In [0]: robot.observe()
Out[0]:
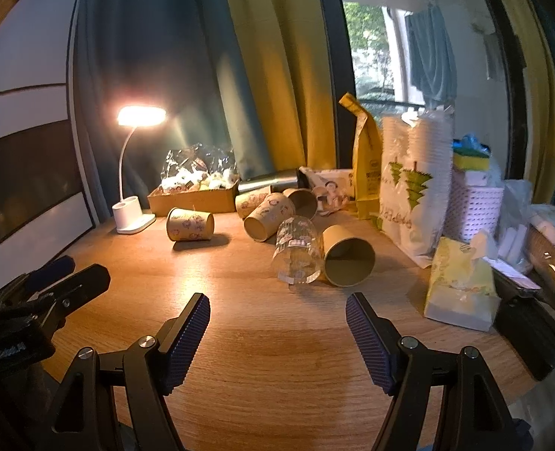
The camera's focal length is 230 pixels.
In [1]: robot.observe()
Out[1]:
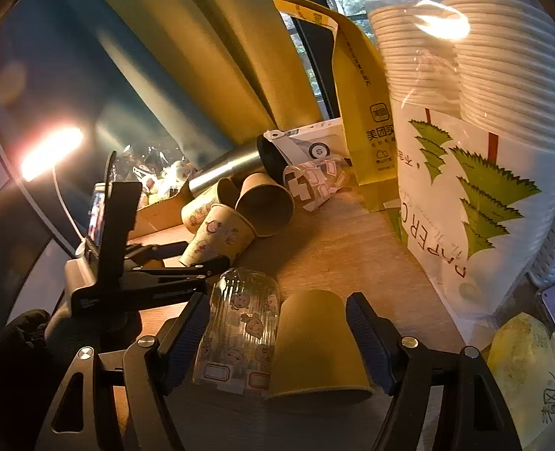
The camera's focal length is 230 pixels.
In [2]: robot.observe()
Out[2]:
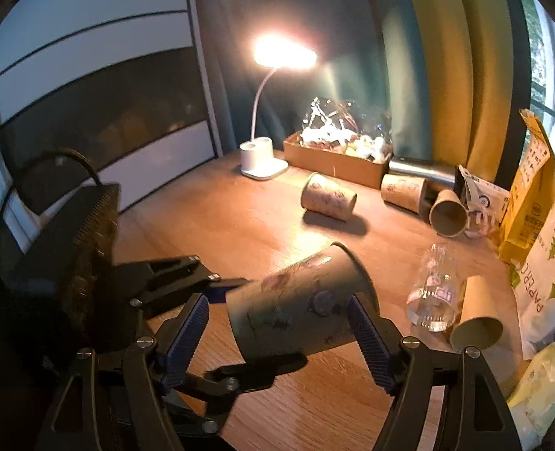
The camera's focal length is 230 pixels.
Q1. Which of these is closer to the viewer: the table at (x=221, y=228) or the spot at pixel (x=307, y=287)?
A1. spot at pixel (x=307, y=287)

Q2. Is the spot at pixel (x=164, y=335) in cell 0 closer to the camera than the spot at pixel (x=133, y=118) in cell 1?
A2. Yes.

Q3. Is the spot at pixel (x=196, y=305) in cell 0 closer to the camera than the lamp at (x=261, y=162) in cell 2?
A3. Yes.

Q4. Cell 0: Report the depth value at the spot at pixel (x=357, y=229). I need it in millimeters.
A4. 432

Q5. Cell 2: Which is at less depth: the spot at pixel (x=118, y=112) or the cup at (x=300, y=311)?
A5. cup at (x=300, y=311)

